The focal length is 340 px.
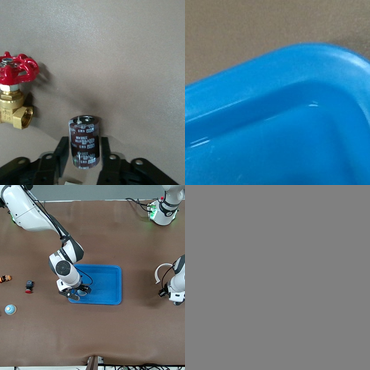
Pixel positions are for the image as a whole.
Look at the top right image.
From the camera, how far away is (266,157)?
0.16m

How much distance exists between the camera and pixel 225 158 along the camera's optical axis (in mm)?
162

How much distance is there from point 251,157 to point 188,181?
0.114 ft

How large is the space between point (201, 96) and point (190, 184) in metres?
0.06

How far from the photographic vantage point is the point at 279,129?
0.16 meters

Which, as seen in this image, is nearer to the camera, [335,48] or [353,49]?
[335,48]

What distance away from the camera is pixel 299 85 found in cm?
13.1

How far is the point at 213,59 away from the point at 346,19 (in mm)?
64

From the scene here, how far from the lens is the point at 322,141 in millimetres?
155

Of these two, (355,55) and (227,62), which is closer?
(355,55)

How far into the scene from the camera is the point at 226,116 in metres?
0.14

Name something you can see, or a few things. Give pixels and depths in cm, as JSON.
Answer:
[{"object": "blue tray", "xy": [252, 86], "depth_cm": 13.0}]

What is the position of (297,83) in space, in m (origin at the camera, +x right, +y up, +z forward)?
(0.007, 0.003, 0.130)

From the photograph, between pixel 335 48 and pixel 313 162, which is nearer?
pixel 335 48

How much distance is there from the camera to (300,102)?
0.495 ft

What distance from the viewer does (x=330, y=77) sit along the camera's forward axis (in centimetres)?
12.8

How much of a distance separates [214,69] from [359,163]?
8.0cm

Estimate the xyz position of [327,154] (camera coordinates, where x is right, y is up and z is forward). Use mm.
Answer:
(23, -29, 155)
